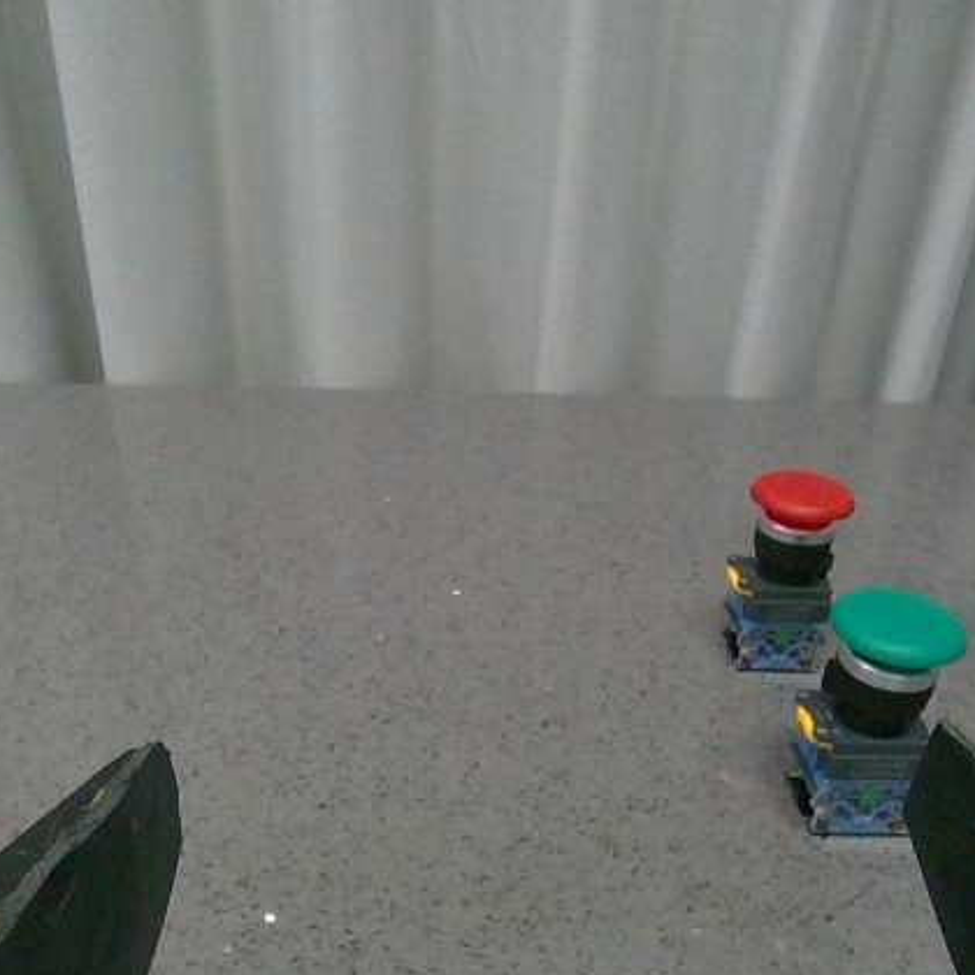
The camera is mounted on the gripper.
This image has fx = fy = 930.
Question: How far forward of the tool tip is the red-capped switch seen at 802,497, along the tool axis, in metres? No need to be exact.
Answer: Approx. 0.24 metres

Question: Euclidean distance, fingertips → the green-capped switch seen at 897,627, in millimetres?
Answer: Approx. 205 millimetres

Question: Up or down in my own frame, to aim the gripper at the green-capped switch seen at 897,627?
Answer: Down

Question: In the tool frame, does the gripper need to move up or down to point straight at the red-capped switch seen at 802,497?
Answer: Down

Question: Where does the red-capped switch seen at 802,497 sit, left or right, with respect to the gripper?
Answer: Right

